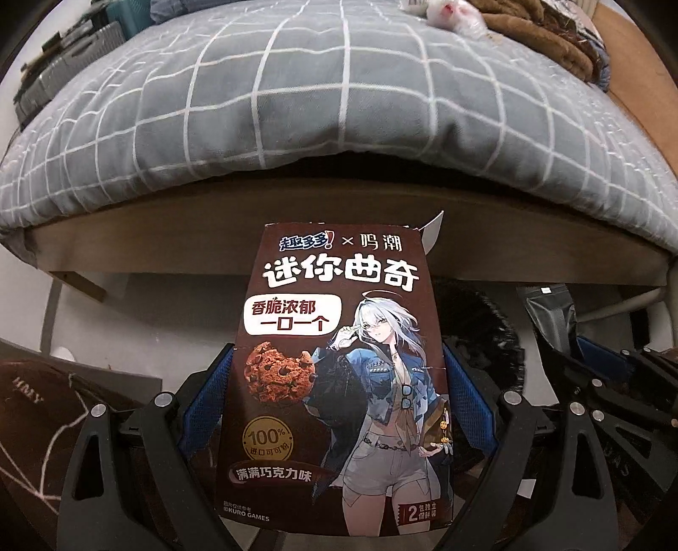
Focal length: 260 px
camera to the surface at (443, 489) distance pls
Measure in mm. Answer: 63 millimeters
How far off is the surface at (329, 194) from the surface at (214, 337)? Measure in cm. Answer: 48.6 centimeters
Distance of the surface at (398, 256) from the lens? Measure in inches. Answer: 5.0 inches
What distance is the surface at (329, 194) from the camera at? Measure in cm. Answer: 19.3 centimeters
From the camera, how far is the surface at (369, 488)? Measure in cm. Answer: 6.6 centimeters
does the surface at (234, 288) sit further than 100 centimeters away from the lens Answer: No
